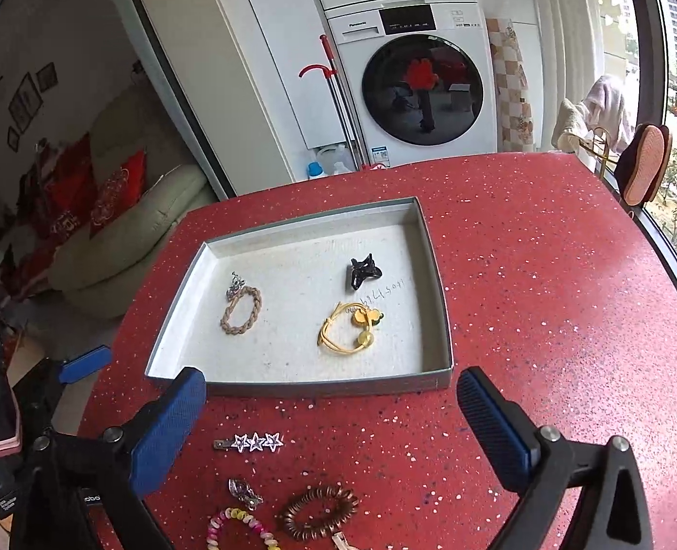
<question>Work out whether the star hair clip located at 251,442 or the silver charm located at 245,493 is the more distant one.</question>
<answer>The star hair clip.</answer>
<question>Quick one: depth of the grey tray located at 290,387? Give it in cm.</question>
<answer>21.5 centimeters.</answer>
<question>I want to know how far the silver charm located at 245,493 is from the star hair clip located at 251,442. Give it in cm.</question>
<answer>4.5 centimeters.</answer>
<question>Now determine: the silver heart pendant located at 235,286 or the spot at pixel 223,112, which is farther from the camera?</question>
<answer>The spot at pixel 223,112.</answer>
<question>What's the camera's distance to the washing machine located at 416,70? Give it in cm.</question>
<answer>93.8 centimeters.</answer>
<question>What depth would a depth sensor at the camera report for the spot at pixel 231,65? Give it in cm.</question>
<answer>74.9 centimeters.</answer>
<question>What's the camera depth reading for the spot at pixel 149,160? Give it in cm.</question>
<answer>120.7 centimeters.</answer>
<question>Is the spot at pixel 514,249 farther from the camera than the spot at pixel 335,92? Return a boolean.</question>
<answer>False</answer>
